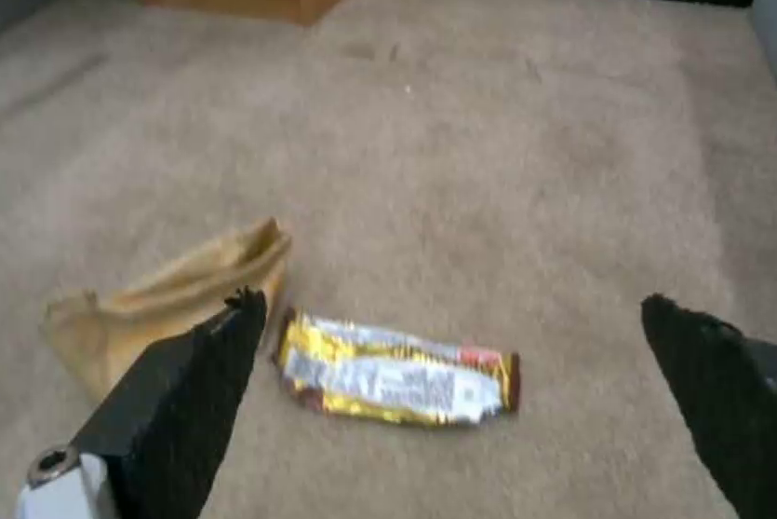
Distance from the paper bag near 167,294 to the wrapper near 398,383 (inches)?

~8.0 inches

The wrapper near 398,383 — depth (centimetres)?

It's 37.7 centimetres away.

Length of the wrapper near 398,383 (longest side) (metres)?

0.203 metres.

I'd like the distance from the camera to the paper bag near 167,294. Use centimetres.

It's about 38.4 centimetres away.

